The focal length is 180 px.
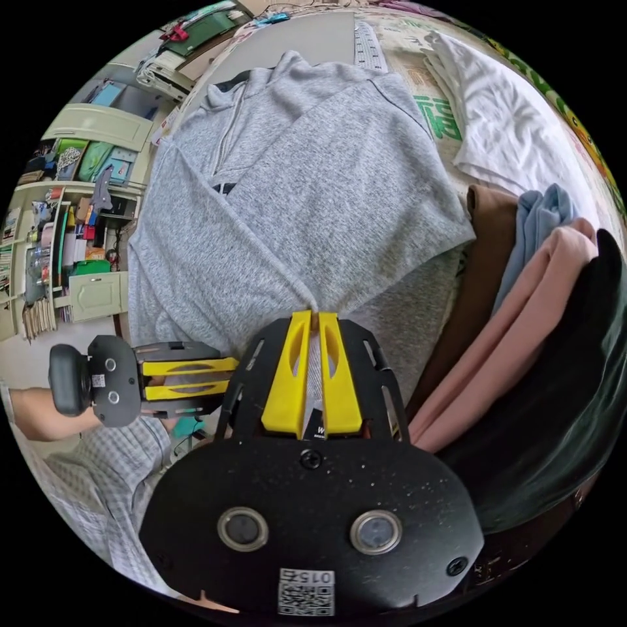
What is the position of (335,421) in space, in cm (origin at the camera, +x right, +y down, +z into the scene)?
(0.7, 3.7, 6.1)

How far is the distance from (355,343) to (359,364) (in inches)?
0.55

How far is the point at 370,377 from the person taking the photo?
76 mm

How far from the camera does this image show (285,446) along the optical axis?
0.05 meters

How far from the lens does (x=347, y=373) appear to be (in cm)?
7.8

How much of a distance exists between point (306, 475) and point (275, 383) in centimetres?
4.0

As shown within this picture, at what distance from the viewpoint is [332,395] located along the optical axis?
0.07 m

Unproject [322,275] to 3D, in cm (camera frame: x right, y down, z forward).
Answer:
(0.5, -3.2, 13.1)

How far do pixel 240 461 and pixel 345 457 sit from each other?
3.2 cm

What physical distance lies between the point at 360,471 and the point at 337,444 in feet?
0.04

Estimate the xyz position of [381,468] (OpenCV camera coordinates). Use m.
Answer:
(0.019, 0.043, 0.041)

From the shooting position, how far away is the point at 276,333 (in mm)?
101

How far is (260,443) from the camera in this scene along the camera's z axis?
48 millimetres

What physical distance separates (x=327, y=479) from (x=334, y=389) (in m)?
0.04

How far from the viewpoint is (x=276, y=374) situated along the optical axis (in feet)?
0.26

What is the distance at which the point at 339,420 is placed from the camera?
0.200 feet

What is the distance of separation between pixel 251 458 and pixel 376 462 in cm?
3.7

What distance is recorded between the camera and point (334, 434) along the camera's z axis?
0.06m
